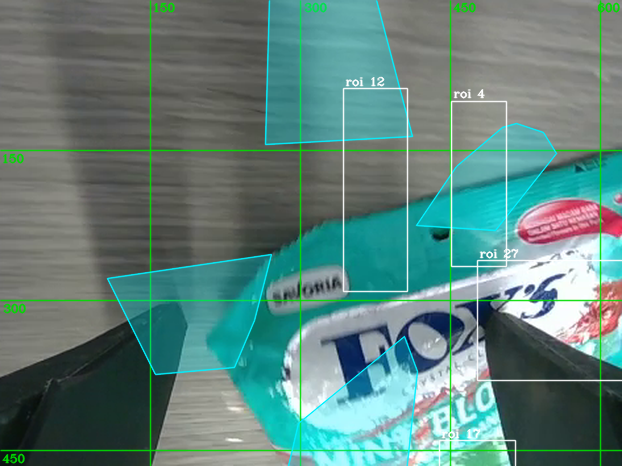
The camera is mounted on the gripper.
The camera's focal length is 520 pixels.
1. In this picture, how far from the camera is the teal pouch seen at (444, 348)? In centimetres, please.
Around 13.8 cm.
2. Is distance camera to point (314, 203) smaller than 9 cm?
no
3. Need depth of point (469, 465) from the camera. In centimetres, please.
Its depth is about 15.7 cm.
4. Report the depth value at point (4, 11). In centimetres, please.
11.4 cm.
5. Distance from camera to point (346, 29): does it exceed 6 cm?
yes
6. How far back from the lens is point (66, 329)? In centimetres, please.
15.0 cm from the camera.
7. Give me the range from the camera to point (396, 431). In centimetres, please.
Maybe 14.6 cm.
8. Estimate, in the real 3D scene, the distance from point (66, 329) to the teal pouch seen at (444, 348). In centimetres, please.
They're about 10.7 cm apart.
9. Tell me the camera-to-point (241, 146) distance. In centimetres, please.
Close to 13.5 cm.
